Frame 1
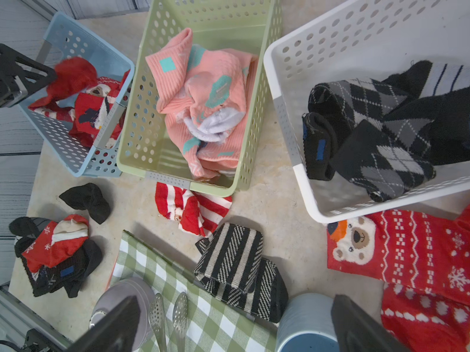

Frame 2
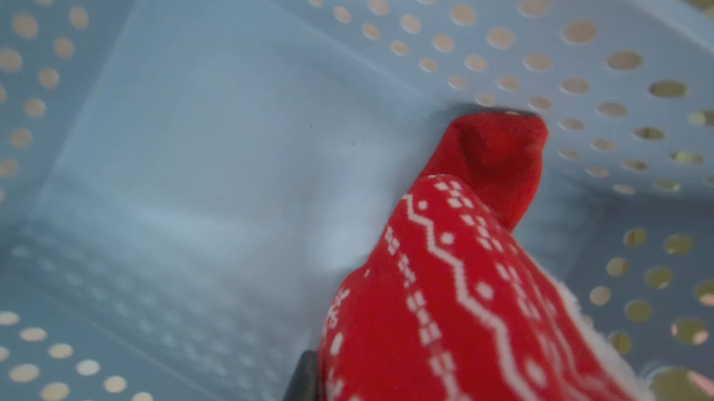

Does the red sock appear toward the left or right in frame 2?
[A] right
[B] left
[A] right
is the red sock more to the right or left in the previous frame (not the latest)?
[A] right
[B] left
[A] right
